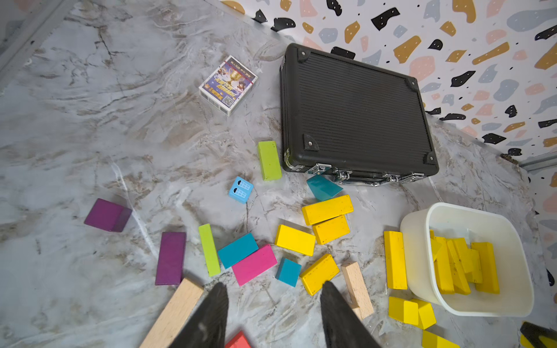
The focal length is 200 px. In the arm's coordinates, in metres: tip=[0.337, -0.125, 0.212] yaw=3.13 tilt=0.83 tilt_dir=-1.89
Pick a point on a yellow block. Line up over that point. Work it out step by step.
Yellow block: pixel (319, 273)
Where the gripper would land: (232, 263)
Error right in the image ≈ 0.134 m
Error up in the image ≈ -0.016 m
Image right, in the arm's axes = (cos(yaw), sin(yaw)) = (cos(3.13), sin(3.13)) = (-1.000, 0.012)
Image up, in the arm's axes = (-sin(yaw), cos(yaw)) = (-0.012, -1.000)
Move = error right × image right + error up × image up = 0.134 × (-1.000, 0.012) + (-0.016) × (-0.012, -1.000) = (-0.134, 0.018) m
Target = tip + move = (0.337, -0.125) + (-0.134, 0.018) = (0.203, -0.107) m
Distance to move = √((-0.134)² + 0.018²) = 0.135 m
Lined up before the move (within 0.02 m)? 0.135 ≥ 0.02, so no
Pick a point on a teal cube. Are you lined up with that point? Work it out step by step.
Teal cube: pixel (289, 271)
Where the gripper would land: (232, 263)
Error right in the image ≈ 0.083 m
Error up in the image ≈ -0.013 m
Image right, in the arm's axes = (cos(yaw), sin(yaw)) = (cos(3.13), sin(3.13)) = (-1.000, 0.012)
Image up, in the arm's axes = (-sin(yaw), cos(yaw)) = (-0.012, -1.000)
Move = error right × image right + error up × image up = 0.083 × (-1.000, 0.012) + (-0.013) × (-0.012, -1.000) = (-0.083, 0.014) m
Target = tip + move = (0.337, -0.125) + (-0.083, 0.014) = (0.254, -0.111) m
Distance to move = √((-0.083)² + 0.014²) = 0.084 m
Lined up (within 0.02 m)? 0.084 ≥ 0.02, so no
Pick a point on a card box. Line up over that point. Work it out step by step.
Card box: pixel (227, 84)
Where the gripper would land: (232, 263)
Error right in the image ≈ -0.024 m
Error up in the image ≈ 0.264 m
Image right, in the arm's axes = (cos(yaw), sin(yaw)) = (cos(3.13), sin(3.13)) = (-1.000, 0.012)
Image up, in the arm's axes = (-sin(yaw), cos(yaw)) = (-0.012, -1.000)
Move = error right × image right + error up × image up = -0.024 × (-1.000, 0.012) + 0.264 × (-0.012, -1.000) = (0.021, -0.264) m
Target = tip + move = (0.337, -0.125) + (0.021, -0.264) = (0.358, -0.389) m
Distance to move = √(0.021² + (-0.264)²) = 0.265 m
Lined up before the move (within 0.02 m)? 0.265 ≥ 0.02, so no
